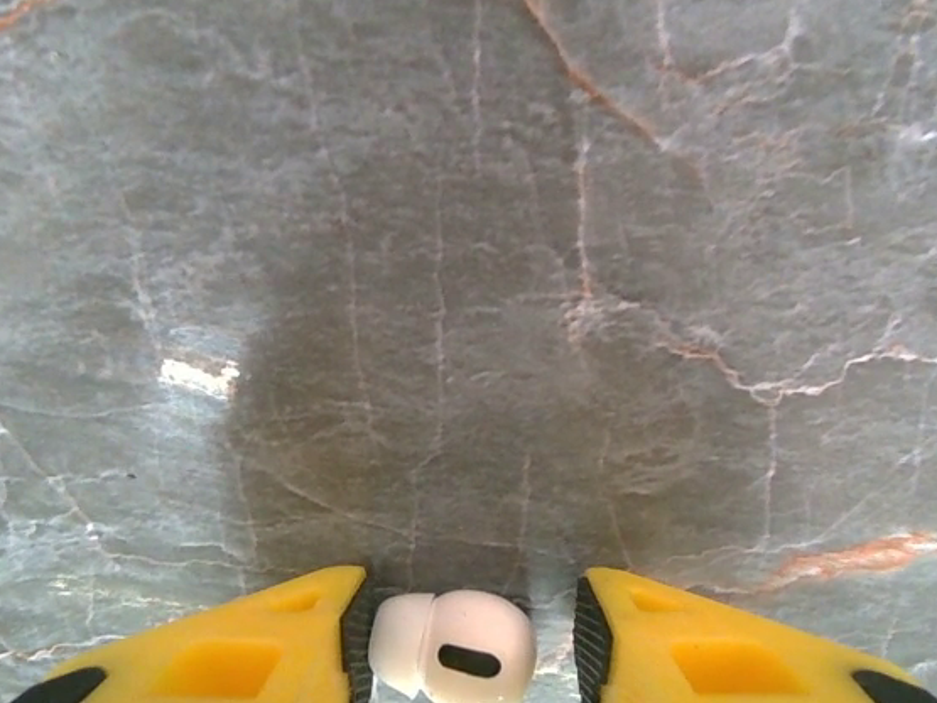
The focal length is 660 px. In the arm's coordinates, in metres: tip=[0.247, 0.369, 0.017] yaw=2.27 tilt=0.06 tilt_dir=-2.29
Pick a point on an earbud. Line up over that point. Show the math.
Earbud: pixel (460, 649)
Where the gripper would land: (478, 597)
Gap right in the image: about -0.003 m
Gap up in the image: about 0.003 m
Image right, in the arm's axes = (cos(yaw), sin(yaw)) = (cos(2.27), sin(2.27)) = (-0.644, 0.765)
Image up, in the arm's axes = (-sin(yaw), cos(yaw)) = (-0.765, -0.644)
Move = gap right * image right + gap up * image up = -0.003 * (-0.644, 0.765) + 0.003 * (-0.765, -0.644) = (0.000, -0.004) m
Goal = tip + move = (0.247, 0.369) + (0.000, -0.004) = (0.247, 0.365) m
Length of the move = sqrt(0.000^2 + (-0.004)^2) = 0.004 m
Lined up before the move (within 0.02 m)? 0.004 < 0.02, so yes
